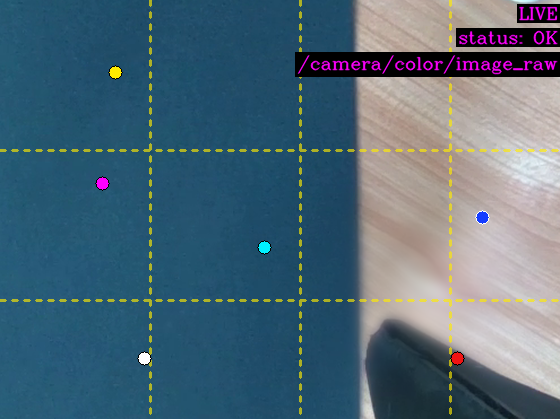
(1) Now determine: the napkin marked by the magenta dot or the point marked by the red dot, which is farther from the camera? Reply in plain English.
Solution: I think the napkin marked by the magenta dot.
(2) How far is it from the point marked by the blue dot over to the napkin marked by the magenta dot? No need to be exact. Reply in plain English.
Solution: Close to 13 cm.
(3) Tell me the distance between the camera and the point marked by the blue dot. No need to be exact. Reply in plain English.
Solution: About 25 cm from the camera.
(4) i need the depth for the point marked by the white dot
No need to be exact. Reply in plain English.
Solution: The point marked by the white dot sits about 27 cm away.
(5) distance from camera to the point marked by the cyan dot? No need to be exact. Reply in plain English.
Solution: That's 26 cm.
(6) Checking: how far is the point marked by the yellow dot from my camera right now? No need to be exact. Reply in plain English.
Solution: Around 25 cm.
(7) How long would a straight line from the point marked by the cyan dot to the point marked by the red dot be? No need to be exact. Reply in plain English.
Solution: Estimated: 14 cm.
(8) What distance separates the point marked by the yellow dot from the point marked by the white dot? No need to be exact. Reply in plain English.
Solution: Around 11 cm.
